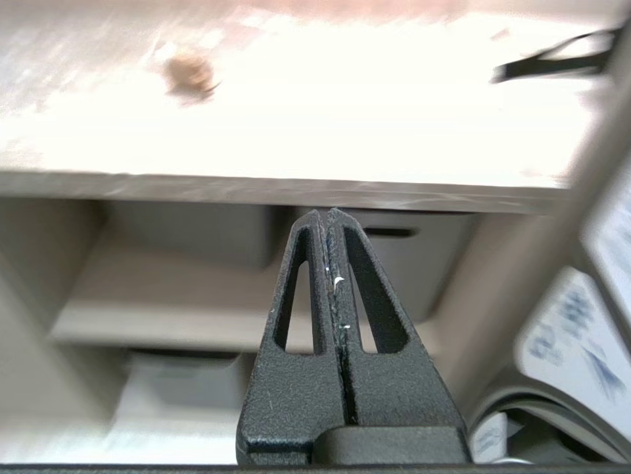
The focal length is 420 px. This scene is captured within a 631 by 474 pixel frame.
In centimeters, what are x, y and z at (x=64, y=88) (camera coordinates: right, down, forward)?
(-34.8, -20.5, 56.2)

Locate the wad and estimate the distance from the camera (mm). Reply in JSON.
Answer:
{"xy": [188, 70], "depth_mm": 522}

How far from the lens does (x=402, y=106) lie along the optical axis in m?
0.552

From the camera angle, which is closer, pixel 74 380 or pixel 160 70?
pixel 160 70

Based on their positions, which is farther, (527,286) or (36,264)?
(36,264)

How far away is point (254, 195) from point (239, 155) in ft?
0.164

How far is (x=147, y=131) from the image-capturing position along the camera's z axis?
491 mm

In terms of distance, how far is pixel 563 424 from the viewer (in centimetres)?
42.0

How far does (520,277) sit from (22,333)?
2.711 feet

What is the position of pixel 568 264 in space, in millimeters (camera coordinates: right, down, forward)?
(235, 26, 411)

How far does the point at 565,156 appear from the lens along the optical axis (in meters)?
0.483

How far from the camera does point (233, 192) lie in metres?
0.451

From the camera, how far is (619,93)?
0.367m

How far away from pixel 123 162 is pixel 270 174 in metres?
0.161

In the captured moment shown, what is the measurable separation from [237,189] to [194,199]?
5.1cm

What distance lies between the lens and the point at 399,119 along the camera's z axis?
0.527 metres

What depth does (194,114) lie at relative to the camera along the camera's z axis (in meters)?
0.522

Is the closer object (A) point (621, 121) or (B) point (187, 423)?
(A) point (621, 121)
